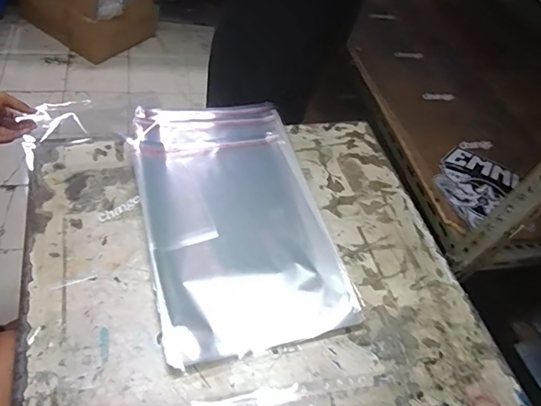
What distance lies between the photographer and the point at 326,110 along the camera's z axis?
155.5cm

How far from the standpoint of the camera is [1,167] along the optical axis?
5.431 feet

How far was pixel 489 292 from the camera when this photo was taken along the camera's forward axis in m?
0.996

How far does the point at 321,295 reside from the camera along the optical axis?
2.363ft

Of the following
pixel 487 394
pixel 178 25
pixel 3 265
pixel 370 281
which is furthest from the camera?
pixel 178 25

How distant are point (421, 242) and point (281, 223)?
10.45 inches

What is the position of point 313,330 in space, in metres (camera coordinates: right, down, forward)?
(0.064, 0.193, 0.694)

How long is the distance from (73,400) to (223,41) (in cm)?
83.1

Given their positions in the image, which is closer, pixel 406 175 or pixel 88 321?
pixel 88 321

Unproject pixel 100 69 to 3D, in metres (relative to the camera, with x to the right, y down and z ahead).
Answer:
(-0.841, -0.658, 2.175)

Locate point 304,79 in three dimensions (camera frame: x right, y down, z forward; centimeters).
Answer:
(7.7, -28.7, 105.7)

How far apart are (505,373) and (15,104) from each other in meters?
0.964

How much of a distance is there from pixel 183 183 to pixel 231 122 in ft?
0.670

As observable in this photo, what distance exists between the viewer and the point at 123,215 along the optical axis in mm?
762

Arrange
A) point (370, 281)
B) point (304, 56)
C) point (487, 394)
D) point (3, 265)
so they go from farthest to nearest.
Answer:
1. point (3, 265)
2. point (304, 56)
3. point (370, 281)
4. point (487, 394)

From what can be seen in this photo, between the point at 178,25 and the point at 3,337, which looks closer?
the point at 3,337

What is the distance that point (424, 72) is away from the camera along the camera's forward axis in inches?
44.64

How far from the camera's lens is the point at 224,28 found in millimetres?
1066

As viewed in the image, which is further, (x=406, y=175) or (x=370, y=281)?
(x=406, y=175)

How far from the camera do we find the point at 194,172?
0.849 m

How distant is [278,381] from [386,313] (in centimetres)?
21.8

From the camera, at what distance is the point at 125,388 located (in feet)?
1.960

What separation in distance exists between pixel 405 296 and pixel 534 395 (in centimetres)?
38.3
